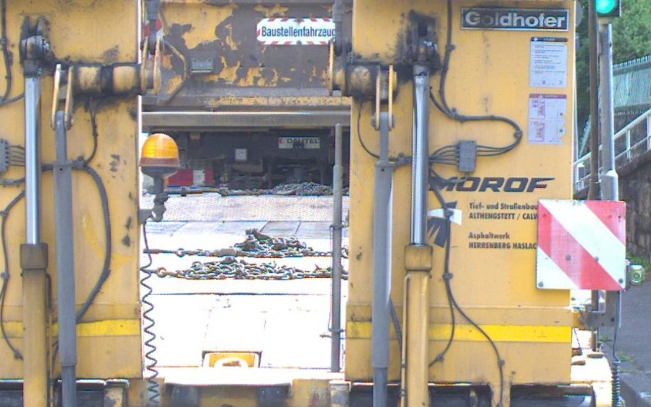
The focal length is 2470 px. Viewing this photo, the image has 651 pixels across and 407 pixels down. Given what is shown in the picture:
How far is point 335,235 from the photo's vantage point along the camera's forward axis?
1418 centimetres

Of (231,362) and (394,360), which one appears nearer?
(394,360)

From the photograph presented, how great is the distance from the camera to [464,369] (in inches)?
305

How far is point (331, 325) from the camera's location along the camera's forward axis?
8649mm

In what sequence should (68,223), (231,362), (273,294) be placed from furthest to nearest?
(273,294) > (231,362) > (68,223)

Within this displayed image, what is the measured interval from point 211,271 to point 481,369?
352 centimetres

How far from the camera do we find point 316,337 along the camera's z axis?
8.58m

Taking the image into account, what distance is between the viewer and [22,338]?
7.80 m

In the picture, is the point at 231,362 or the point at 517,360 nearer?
the point at 517,360

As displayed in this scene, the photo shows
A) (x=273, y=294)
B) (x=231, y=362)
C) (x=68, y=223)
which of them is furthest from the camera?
(x=273, y=294)

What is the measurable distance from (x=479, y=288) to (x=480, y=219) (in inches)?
8.6

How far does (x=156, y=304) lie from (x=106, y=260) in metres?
1.50

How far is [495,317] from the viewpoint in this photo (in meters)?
8.05

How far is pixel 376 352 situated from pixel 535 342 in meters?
0.52

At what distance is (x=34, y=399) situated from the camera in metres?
7.70

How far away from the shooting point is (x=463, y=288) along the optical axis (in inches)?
304

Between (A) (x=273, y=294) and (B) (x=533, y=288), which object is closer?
(B) (x=533, y=288)

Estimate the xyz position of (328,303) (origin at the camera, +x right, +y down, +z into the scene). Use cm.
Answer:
(1, 38, 936)

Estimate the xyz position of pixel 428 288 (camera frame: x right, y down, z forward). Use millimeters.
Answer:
(320, 263, 7694)

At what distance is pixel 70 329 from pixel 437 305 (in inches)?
45.1

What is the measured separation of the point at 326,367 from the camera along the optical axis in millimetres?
8184

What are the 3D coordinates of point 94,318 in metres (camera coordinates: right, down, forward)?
(-0.72, 0.35, 7.68)

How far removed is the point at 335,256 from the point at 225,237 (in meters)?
1.81
